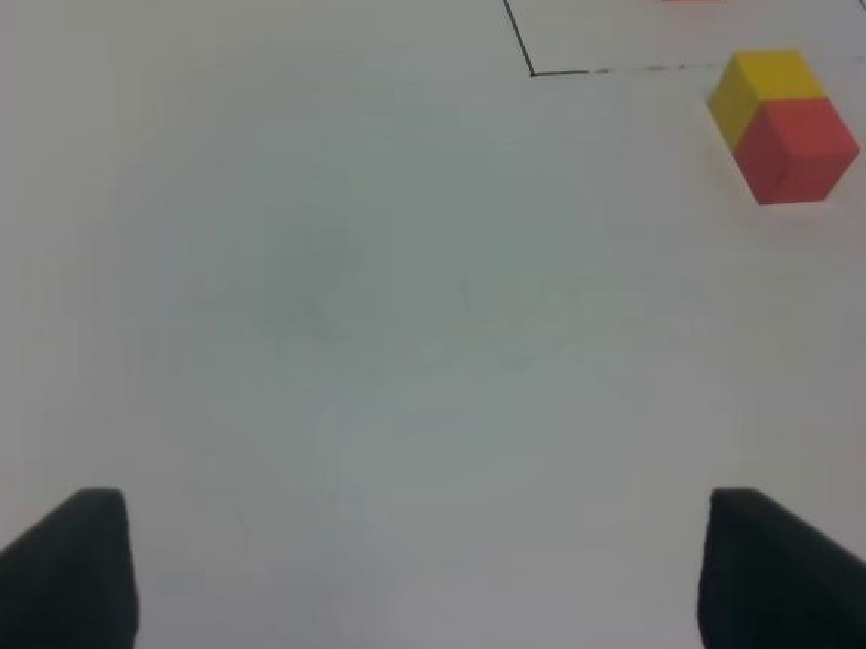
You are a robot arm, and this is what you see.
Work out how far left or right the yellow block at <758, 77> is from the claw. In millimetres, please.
191 right
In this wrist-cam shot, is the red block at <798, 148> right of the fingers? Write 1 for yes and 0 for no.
1
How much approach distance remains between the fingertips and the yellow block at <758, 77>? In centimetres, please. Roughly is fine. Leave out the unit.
39
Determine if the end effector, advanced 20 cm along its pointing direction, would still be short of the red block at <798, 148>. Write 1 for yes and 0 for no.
1
